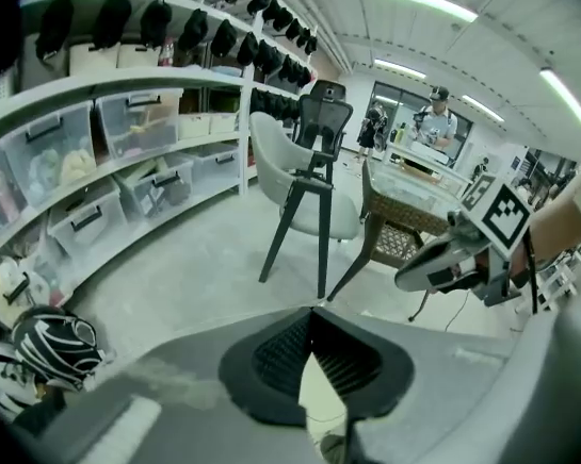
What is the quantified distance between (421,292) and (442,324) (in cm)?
27.9

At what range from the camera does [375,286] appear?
95.4cm

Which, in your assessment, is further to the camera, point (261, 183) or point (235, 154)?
point (235, 154)

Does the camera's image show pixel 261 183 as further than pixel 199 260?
No

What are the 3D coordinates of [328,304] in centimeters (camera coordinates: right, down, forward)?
(20.8, 41.0, 83.7)

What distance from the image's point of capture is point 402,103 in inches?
118.84

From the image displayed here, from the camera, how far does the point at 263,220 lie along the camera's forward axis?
4.326ft

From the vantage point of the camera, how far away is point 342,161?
322.5cm

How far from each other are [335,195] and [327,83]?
1.138m

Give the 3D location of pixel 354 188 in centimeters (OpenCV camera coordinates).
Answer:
(90.4, -61.5, 211.7)

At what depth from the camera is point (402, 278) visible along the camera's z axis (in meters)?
0.186

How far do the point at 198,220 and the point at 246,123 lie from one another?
0.915 m

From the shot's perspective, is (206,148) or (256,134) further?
(206,148)

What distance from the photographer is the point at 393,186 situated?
54.4 cm

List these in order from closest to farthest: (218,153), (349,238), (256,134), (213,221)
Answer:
(256,134) < (349,238) < (218,153) < (213,221)

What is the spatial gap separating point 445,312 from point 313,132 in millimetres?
1942

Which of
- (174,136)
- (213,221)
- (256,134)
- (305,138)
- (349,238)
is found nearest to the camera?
(256,134)

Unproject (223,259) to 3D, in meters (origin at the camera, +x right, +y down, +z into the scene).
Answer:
(-0.426, 0.173, 0.986)

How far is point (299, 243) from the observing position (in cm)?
117.5

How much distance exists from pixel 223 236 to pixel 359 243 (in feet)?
3.539

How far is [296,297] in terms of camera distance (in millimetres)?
858

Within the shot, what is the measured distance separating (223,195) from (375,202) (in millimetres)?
1469

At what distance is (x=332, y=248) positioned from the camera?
119.0cm
